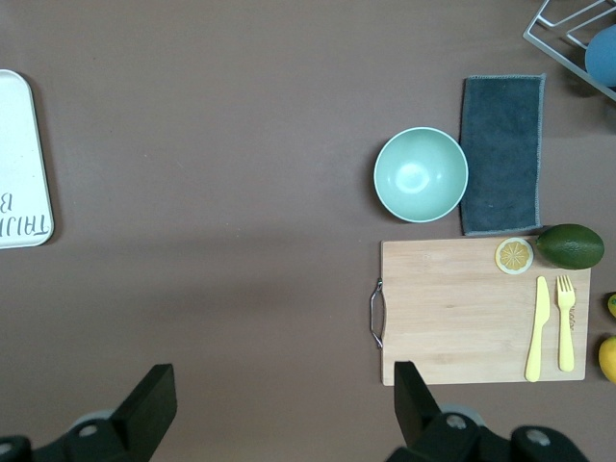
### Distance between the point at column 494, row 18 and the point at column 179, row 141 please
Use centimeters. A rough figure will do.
51

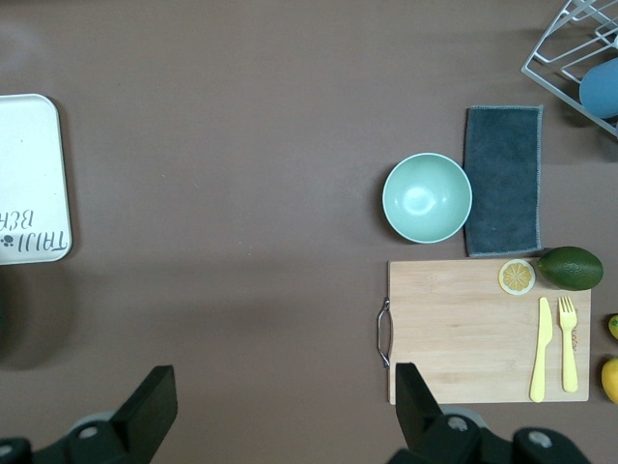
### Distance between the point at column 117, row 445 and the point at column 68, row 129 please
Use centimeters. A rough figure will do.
65

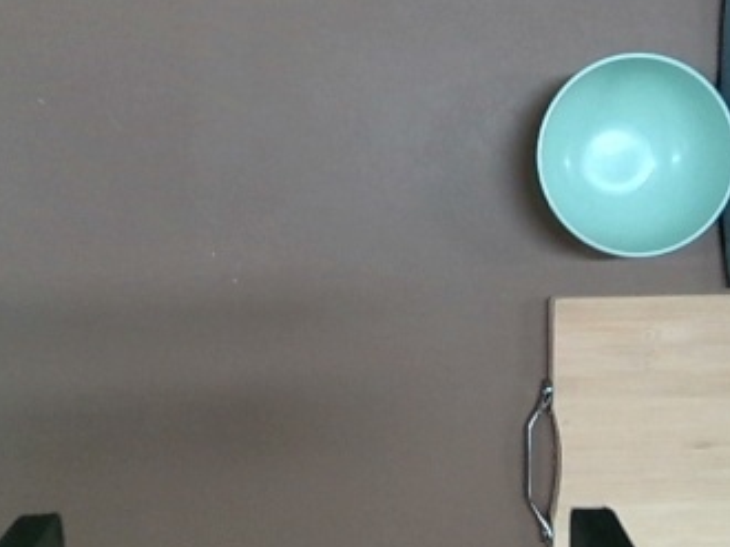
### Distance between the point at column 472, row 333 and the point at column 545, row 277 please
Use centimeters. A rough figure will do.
7

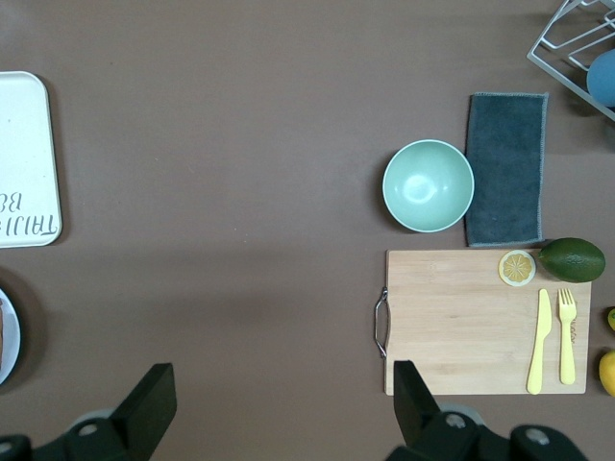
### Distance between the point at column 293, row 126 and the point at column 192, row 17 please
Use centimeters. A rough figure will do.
23

